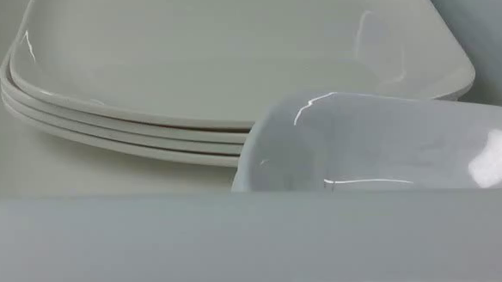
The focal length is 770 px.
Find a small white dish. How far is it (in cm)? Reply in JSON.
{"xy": [176, 31], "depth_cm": 46.6}
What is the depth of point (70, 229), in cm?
13.4
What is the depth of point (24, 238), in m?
0.133
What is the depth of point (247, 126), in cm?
35.9
